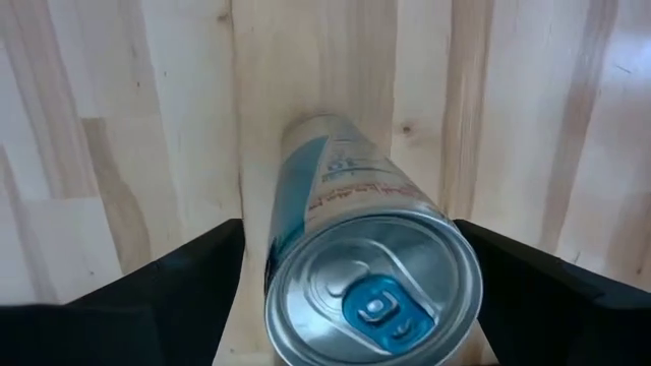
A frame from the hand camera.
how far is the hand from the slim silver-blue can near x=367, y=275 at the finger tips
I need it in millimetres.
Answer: My estimate: 34 mm.
